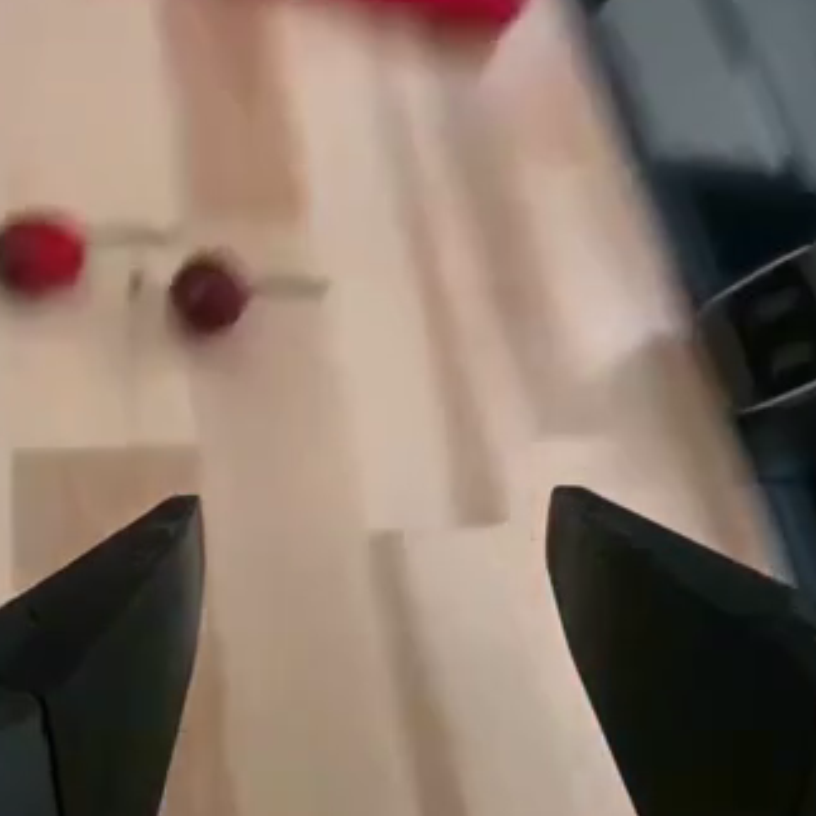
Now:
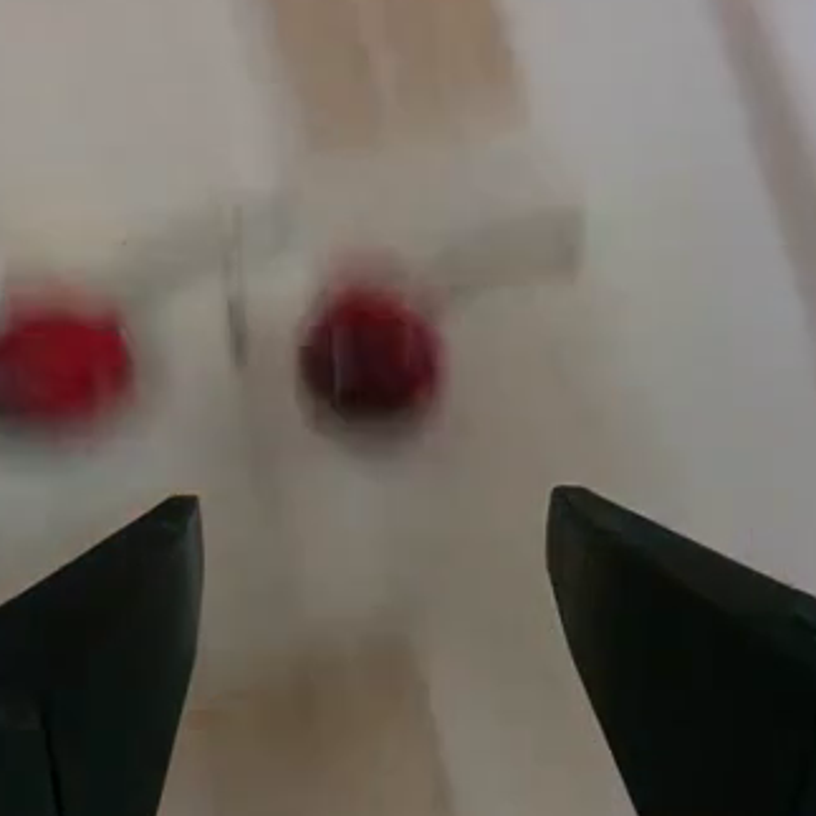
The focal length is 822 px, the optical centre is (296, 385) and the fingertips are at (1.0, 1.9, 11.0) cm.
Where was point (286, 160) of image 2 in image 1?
[177, 207]
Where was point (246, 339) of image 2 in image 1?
[139, 285]
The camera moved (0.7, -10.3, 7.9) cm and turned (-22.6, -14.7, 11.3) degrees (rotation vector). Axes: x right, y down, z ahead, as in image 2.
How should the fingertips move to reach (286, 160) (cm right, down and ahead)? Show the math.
In image 1: (177, 207)
Lens distortion: small
With the camera's turn undone = (177, 207) rotated by (22.6, 14.7, -11.3) degrees = (314, -170)
Parallax in y = -170 - 160 = -330 px
Pixels from centre = -170 - 385 = -555 px
Depth = (focal length * move down - pixels from centre * move ahead) / parallax = (822 * (-10.3) - (-555) * 7.9) / (-330) = (-8466.6 - (-4384.5)) / (-330) = -4082.1 / (-330) = 12.4 cm
Right of the camera = (x - centre x) * depth / focal length = (286 - 296) * 12.4 / 822 = -0.2 cm
Down from the camera = (y - centre y) * depth / focal length = (160 - 385) * 12.4 / 822 = -3.4 cm
Offset = (right, down, depth) - fingertips = (-0.2, -3.4, 12.4) - (1.0, 1.9, 11.0) = (-1.2, -5.3, 1.4) cm
Is that point where the fingertips would close? no
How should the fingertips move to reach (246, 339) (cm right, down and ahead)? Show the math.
In image 1: (139, 285)
Lens distortion: small
With the camera's turn undone = (139, 285) rotated by (22.6, 14.7, -11.3) degrees = (294, -57)
Parallax in y = -57 - 339 = -396 px
Pixels from centre = -57 - 385 = -442 px
Depth = (focal length * move down - pixels from centre * move ahead) / parallax = (822 * (-10.3) - (-442) * 7.9) / (-396) = (-8466.6 - (-3491.8)) / (-396) = -4974.8 / (-396) = 12.6 cm
Right of the camera = (x - centre x) * depth / focal length = (246 - 296) * 12.6 / 822 = -0.8 cm
Down from the camera = (y - centre y) * depth / focal length = (339 - 385) * 12.6 / 822 = -0.7 cm
Offset = (right, down, depth) - fingertips = (-0.8, -0.7, 12.6) - (1.0, 1.9, 11.0) = (-1.8, -2.6, 1.6) cm
Is that point where the fingertips would close? no
